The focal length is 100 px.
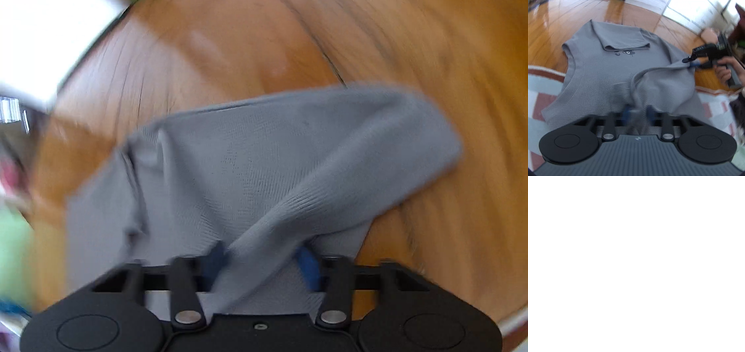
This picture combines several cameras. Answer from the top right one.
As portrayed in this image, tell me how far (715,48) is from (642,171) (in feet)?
0.927

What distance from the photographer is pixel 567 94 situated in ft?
0.480

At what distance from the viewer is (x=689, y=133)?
6.4 cm

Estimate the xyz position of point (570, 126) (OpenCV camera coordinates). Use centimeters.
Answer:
(-5.7, 3.0, 6.7)

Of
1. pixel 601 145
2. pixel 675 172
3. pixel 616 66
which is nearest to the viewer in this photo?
pixel 675 172

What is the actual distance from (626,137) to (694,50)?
0.853 ft

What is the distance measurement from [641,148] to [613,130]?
2.7cm

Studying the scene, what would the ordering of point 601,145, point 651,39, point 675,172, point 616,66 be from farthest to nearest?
point 651,39
point 616,66
point 601,145
point 675,172

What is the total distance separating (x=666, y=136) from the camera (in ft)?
0.212

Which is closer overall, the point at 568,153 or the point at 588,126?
the point at 568,153

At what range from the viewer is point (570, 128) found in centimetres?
6.5

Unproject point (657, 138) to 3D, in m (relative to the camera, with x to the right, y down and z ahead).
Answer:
(0.013, 0.033, 0.063)

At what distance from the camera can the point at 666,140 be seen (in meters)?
0.060

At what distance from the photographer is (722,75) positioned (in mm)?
222

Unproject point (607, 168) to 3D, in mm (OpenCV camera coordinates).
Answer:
(-16, 41, 39)

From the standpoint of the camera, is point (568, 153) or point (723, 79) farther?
point (723, 79)

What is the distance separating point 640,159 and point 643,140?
16 mm

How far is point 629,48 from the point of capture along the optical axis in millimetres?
270

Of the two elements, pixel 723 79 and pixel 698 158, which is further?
pixel 723 79

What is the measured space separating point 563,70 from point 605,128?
0.627 feet

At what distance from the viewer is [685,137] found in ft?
0.196

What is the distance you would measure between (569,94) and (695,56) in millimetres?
303

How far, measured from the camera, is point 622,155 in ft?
0.161
